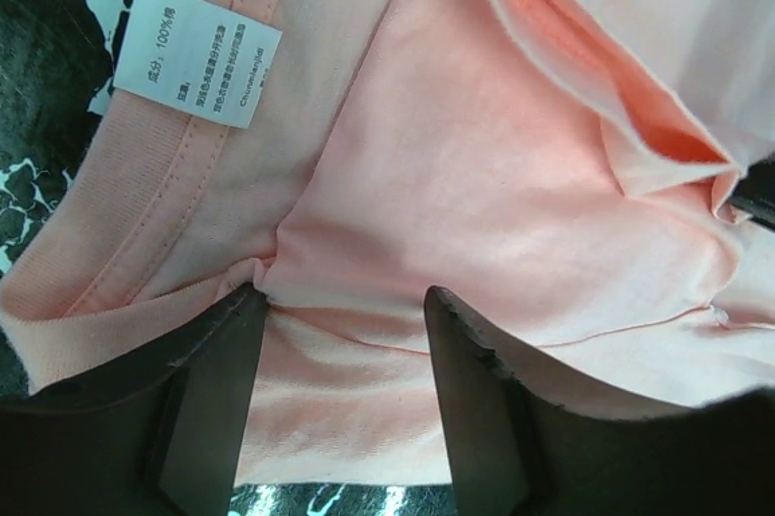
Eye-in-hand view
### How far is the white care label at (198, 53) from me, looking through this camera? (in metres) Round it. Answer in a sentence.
The camera sees the white care label at (198, 53) at a depth of 0.12 m.

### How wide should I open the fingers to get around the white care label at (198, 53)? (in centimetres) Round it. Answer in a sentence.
Side to side, the width of the white care label at (198, 53) is about 3 cm.

